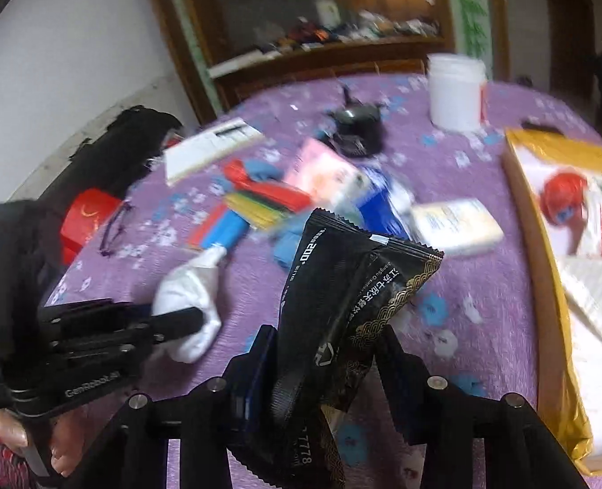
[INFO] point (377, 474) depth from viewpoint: 3.8 inches
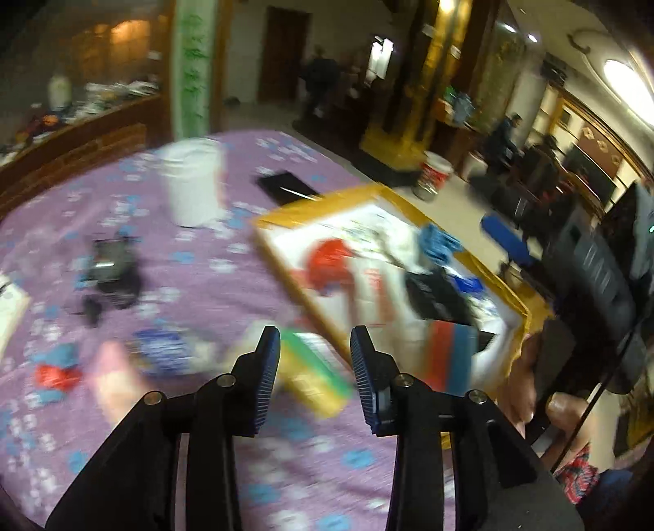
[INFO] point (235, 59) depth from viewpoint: 120.8 inches
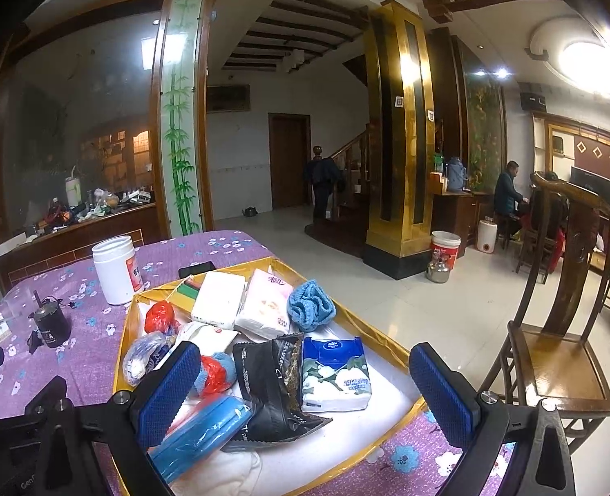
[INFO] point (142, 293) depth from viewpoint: 12.1 inches
